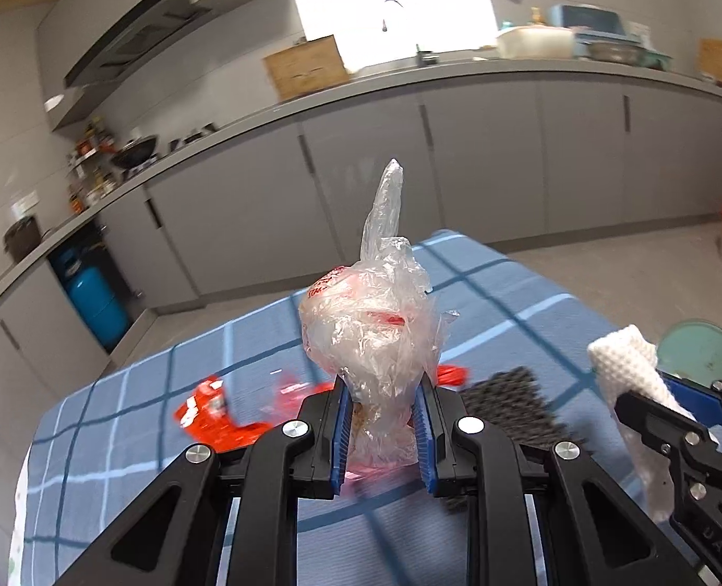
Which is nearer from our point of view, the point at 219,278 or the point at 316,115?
the point at 316,115

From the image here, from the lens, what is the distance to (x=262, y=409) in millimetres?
302

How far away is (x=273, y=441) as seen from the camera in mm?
74

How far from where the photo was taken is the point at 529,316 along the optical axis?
0.307 metres

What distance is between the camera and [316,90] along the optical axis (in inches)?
47.39

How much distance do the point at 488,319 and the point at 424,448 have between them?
27.3 centimetres

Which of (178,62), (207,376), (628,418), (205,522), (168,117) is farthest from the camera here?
(168,117)

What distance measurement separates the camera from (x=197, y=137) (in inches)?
49.00

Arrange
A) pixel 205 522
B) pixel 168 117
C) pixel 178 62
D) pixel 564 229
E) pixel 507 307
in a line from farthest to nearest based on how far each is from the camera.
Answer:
pixel 168 117, pixel 178 62, pixel 564 229, pixel 507 307, pixel 205 522

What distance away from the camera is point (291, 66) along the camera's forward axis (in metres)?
1.178

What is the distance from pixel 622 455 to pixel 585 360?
0.103m

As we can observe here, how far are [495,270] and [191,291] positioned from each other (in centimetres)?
154.2

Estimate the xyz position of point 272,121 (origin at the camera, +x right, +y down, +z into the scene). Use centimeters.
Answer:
(-32.2, -60.6, 100.4)

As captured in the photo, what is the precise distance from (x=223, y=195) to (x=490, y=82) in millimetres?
1093

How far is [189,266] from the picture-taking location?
4.676ft

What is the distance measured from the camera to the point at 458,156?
3.336 feet

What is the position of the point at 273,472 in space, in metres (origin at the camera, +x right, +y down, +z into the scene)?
(-0.020, 0.041, 0.064)

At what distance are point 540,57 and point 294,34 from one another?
117.1cm

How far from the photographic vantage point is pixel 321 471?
70mm

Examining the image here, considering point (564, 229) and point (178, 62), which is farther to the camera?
point (178, 62)

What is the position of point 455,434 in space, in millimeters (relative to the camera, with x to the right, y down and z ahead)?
(24, 37, 75)

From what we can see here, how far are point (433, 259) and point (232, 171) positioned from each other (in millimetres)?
1008

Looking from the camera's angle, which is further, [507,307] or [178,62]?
[178,62]
